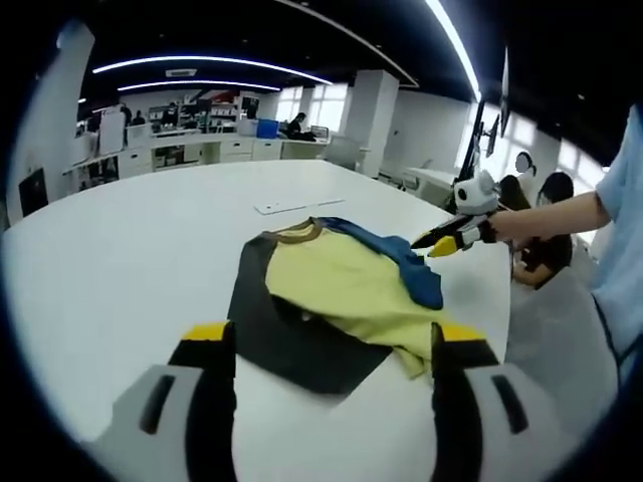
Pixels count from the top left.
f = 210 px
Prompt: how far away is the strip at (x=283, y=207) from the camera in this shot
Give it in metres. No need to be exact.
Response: 0.54 metres

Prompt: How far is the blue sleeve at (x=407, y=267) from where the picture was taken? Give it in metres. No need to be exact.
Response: 0.36 metres

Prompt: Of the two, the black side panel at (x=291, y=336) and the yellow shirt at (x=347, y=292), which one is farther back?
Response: The yellow shirt

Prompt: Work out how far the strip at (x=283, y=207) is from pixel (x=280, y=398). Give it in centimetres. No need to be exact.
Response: 45 centimetres

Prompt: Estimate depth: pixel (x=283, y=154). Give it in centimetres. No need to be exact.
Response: 259 centimetres

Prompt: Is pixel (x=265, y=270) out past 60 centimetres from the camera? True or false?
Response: False

